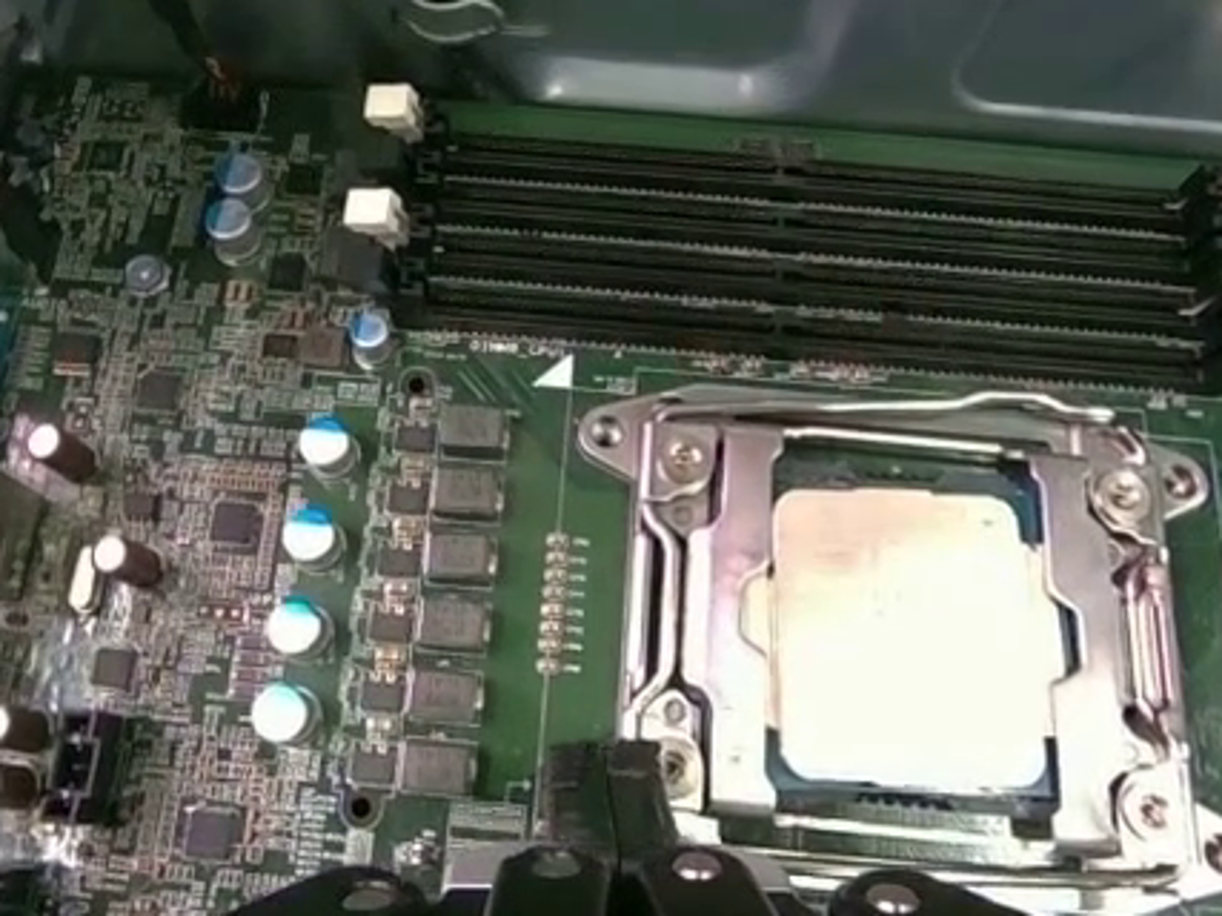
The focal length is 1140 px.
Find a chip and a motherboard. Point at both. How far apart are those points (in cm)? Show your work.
Chip: at (439, 768), depth ≈ 16.5 cm
Motherboard: at (267, 462), depth ≈ 18.6 cm
Offset in the image plane ≈ 5.2 cm
Depth offset = 18.6 - 16.5 = 2.1 cm
Straight-line distance = sqrt(offset in the image plane^2 + depth offset^2) = sqrt(5.2^2 + 2.1^2) = 5.6 cm
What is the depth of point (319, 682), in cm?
17.3
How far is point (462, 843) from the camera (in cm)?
16.5
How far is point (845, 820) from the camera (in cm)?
16.2
